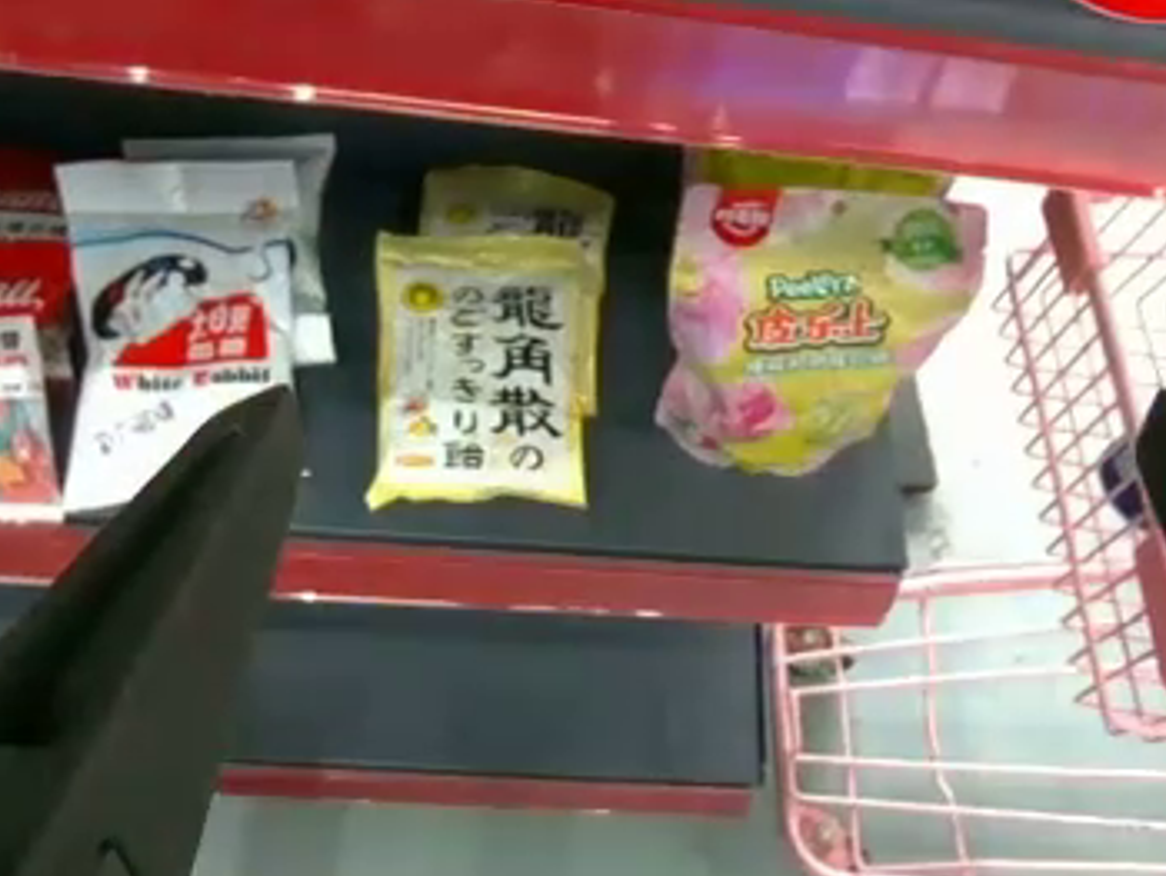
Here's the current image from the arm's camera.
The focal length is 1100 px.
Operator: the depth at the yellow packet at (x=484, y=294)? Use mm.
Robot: The depth is 702 millimeters.
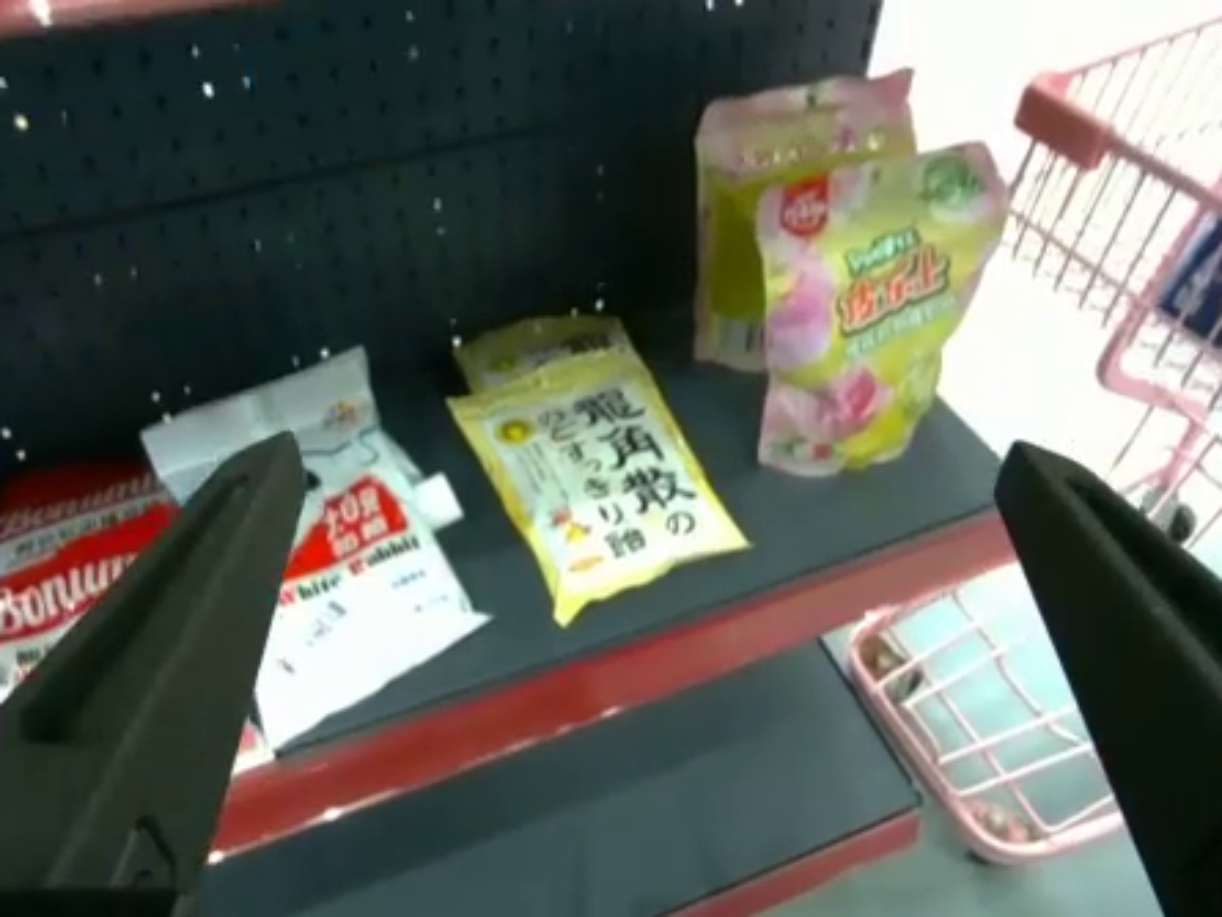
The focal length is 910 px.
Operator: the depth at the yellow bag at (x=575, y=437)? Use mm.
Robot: The depth is 591 millimeters.
